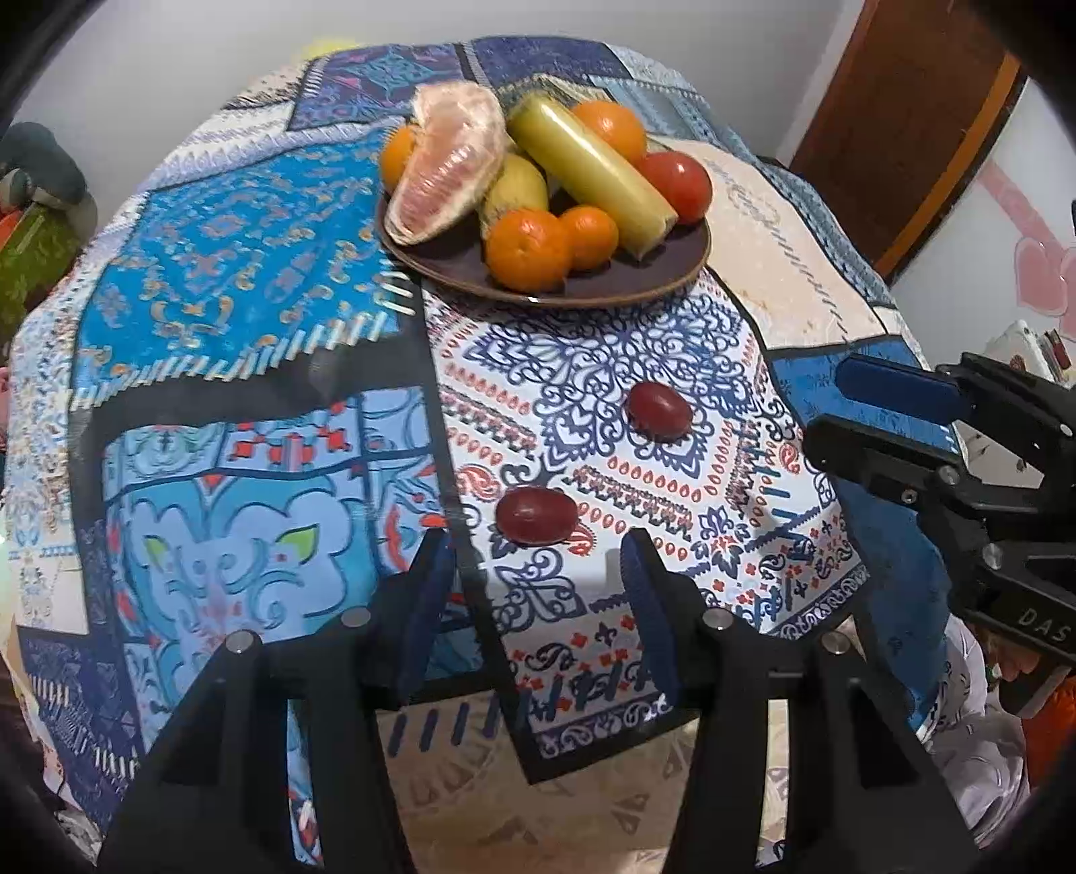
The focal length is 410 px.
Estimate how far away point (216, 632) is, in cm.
10.0
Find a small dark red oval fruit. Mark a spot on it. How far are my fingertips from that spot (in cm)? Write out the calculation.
Where the fingertips would meet: at (539, 541), depth ≈ 13.1 cm
Small dark red oval fruit: at (532, 517), depth ≈ 13.4 cm
Forward = object depth - fingertip depth = 13.4 - 13.1 = 0.3 cm
Right of the fingertips ≈ -0.2 cm
Down from the fingertips ≈ -0.7 cm
Straight-line distance = √(forward² + right² + down²) = √(0.3² + (-0.2)² + (-0.7)²) = 0.8 cm
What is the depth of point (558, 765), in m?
0.10
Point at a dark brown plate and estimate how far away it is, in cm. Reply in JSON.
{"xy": [450, 259], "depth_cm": 18.7}
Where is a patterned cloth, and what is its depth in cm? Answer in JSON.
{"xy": [248, 411], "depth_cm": 14.8}
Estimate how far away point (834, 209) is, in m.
1.39
